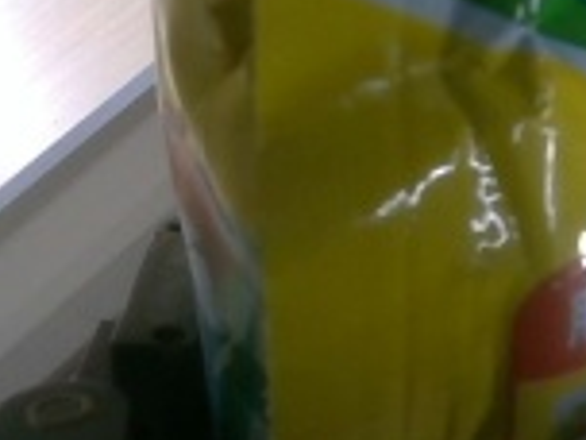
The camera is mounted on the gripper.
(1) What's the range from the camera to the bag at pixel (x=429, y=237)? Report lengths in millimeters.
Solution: 63 millimeters
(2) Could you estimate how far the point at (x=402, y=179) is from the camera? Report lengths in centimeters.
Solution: 6.2 centimeters
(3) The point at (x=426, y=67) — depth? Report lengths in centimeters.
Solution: 6.1 centimeters
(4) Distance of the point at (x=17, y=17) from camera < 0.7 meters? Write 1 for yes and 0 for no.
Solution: 1
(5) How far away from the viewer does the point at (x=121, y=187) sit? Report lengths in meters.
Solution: 2.340 meters
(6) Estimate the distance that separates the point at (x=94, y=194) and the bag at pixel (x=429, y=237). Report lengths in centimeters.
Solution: 233.6 centimeters
